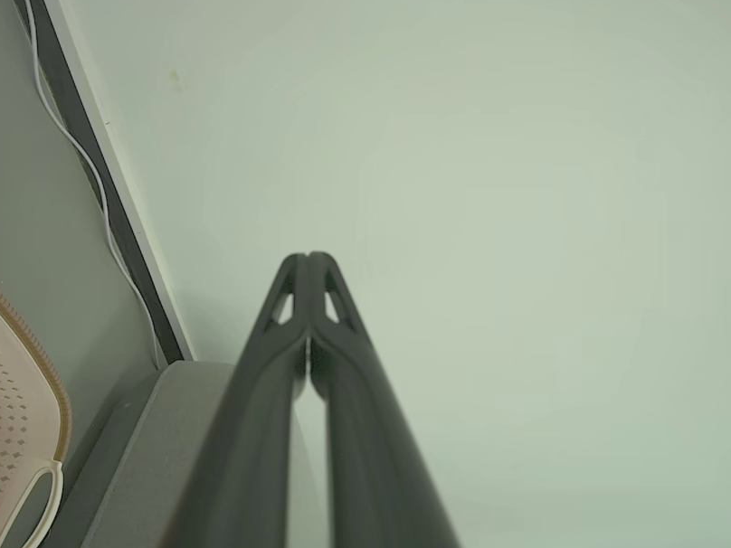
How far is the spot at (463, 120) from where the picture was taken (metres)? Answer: roughly 0.577 metres
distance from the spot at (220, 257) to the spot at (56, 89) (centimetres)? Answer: roughly 34.6 centimetres
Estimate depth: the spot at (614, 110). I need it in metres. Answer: roughly 0.562 metres
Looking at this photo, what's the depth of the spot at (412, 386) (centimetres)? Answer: roughly 89.1 centimetres
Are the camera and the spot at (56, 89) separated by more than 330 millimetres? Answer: yes
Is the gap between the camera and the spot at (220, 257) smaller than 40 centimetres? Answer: no
